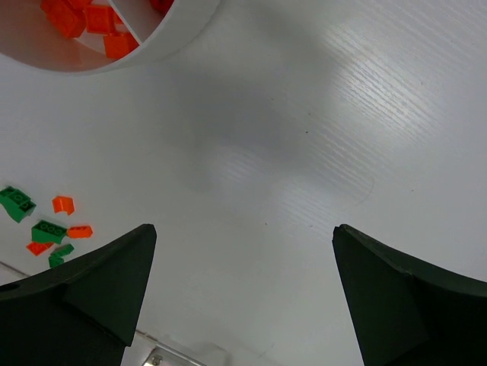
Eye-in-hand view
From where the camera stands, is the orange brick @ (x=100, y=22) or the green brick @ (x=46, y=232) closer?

the orange brick

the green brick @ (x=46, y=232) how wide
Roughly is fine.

about 2 cm

